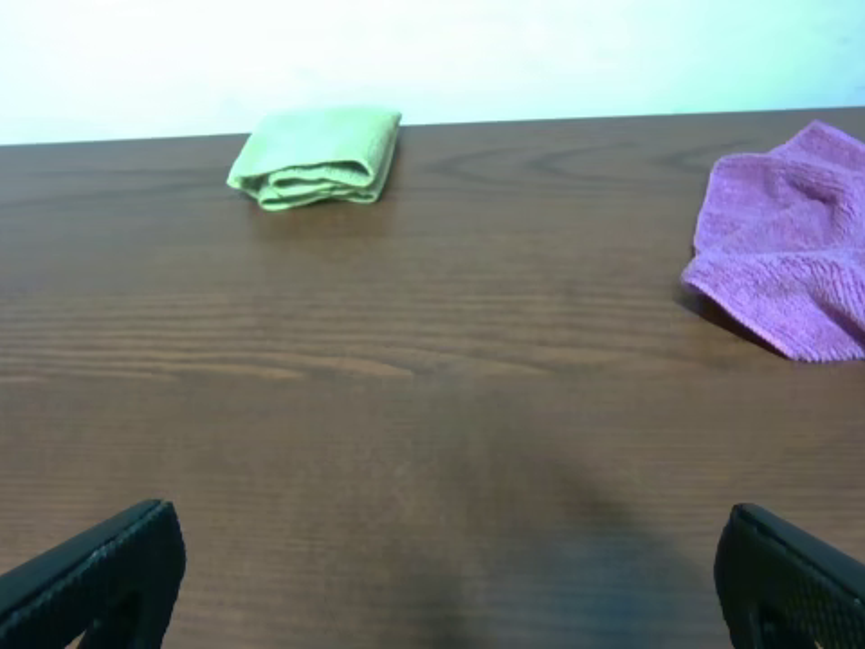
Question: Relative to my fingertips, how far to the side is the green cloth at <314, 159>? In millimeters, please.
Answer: 100 millimeters left

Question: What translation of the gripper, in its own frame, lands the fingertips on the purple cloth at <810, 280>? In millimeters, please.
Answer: 203 millimeters right, 47 millimeters down and 230 millimeters forward

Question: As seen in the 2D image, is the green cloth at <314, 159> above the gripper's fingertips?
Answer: Yes

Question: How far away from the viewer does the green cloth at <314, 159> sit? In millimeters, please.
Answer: Approximately 452 millimeters

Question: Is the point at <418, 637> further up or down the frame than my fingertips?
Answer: Down

